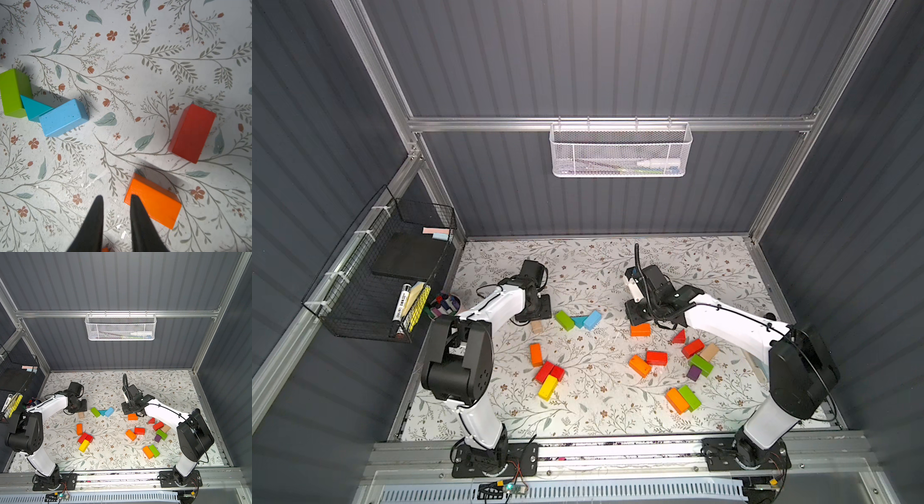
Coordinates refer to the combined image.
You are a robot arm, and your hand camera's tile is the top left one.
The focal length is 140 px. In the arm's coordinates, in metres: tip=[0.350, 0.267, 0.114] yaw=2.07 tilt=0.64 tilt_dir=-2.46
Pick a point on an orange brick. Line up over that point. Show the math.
Orange brick: at (153, 201)
Spot straight below the gripper: (128, 175)
Offset right in the image ~ 0.030 m
Offset up in the image ~ -0.021 m
Image right, in the arm's axes = (cos(yaw), sin(yaw)) = (cos(2.07), sin(2.07)) = (-0.479, 0.878)
Image up, in the arm's axes = (-sin(yaw), cos(yaw)) = (-0.878, -0.479)
Move = offset right * image right + offset up * image up = 0.030 * (-0.479, 0.878) + (-0.021) * (-0.878, -0.479) = (0.004, 0.036) m
New position = tip + move = (0.350, 0.267) + (0.004, 0.036) = (0.354, 0.303) m
Length of the move = sqrt(0.004**2 + 0.036**2) = 0.036 m
Lined up to begin with (within 0.02 m)? 0.036 >= 0.02, so no
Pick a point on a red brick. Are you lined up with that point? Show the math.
Red brick: at (192, 133)
Spot straight below the gripper: (128, 175)
Offset right in the image ~ 0.077 m
Offset up in the image ~ 0.051 m
Image right, in the arm's axes = (cos(yaw), sin(yaw)) = (cos(2.07), sin(2.07)) = (-0.479, 0.878)
Image up, in the arm's axes = (-sin(yaw), cos(yaw)) = (-0.878, -0.479)
Move = offset right * image right + offset up * image up = 0.077 * (-0.479, 0.878) + 0.051 * (-0.878, -0.479) = (-0.082, 0.043) m
New position = tip + move = (0.350, 0.267) + (-0.082, 0.043) = (0.268, 0.310) m
Length of the move = sqrt((-0.082)**2 + 0.043**2) = 0.093 m
Lined up (within 0.02 m)? 0.093 >= 0.02, so no
